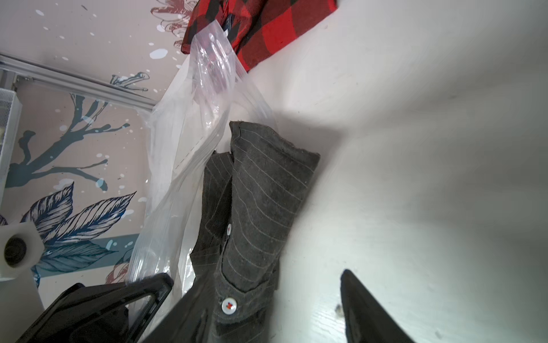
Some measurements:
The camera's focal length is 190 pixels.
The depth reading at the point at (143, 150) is 729 millimetres.
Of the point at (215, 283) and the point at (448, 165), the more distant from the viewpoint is the point at (215, 283).
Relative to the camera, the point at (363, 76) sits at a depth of 154 millimetres.
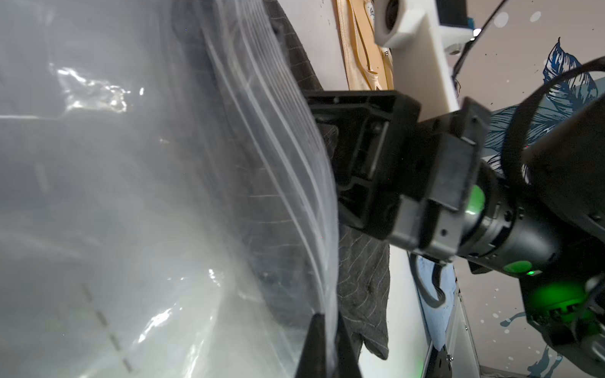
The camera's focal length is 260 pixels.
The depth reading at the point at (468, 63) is 492 millimetres.
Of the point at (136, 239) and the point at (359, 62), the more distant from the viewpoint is the point at (359, 62).
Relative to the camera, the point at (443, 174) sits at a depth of 97 millimetres.
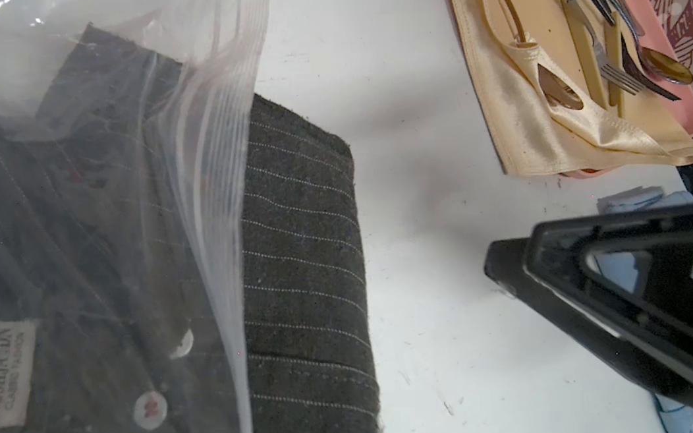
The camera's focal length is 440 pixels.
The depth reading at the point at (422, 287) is 270 millimetres.
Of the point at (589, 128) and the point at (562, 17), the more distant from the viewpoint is the point at (562, 17).
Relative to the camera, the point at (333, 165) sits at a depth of 216 millimetres.
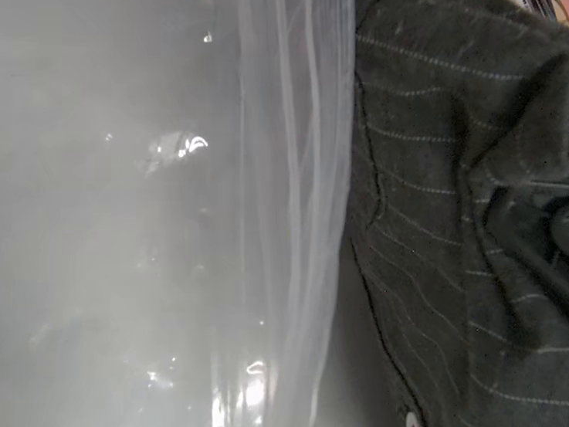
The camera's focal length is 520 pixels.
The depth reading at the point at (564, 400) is 123 millimetres.
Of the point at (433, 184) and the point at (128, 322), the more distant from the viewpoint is the point at (128, 322).
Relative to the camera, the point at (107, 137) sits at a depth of 184 millimetres.
